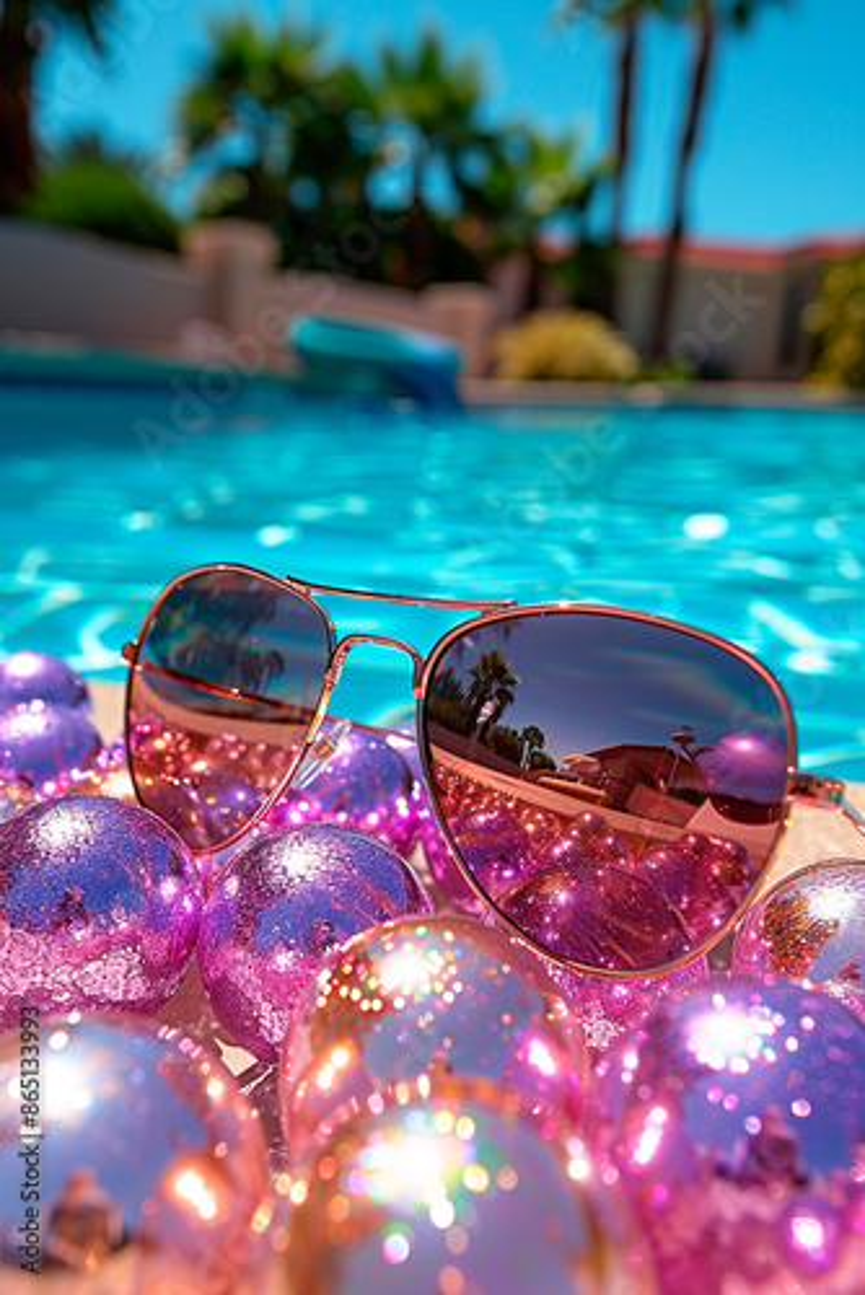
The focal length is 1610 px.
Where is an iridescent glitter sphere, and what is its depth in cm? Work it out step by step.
Pixel: (431, 1029)
Endpoints: (286, 1047), (563, 1011)
Size in pixels = √((563 - 286)² + (1047 - 1011)²) = 279 px
Physical size ≈ 3.6 cm
Depth = focal length · physical size / size in pixels = 1610 · 3.6 / 279 = 20.8 cm
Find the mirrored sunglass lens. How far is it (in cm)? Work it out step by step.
Pixel: (607, 780)
Endpoints: (451, 643), (744, 900)
Size in pixels = √((744 - 451)² + (900 - 643)²) = 390 px
Physical size ≈ 6.3 cm
Depth = focal length · physical size / size in pixels = 1610 · 6.3 / 390 = 26.0 cm
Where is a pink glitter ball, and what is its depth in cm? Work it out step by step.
Pixel: (293, 920)
Endpoints: (213, 1006), (371, 837)
Size in pixels = √((371 - 213)² + (1006 - 837)²) = 231 px
Physical size ≈ 3.5 cm
Depth = focal length · physical size / size in pixels = 1610 · 3.5 / 231 = 24.4 cm
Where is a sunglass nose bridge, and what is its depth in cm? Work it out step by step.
Pixel: (379, 643)
Endpoints: (332, 656), (423, 659)
Size in pixels = √((423 - 332)² + (659 - 656)²) = 91 px
Physical size ≈ 1.6 cm
Depth = focal length · physical size / size in pixels = 1610 · 1.6 / 91 = 28.3 cm
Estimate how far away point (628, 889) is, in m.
0.25
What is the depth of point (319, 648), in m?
0.29
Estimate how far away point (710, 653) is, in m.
0.26
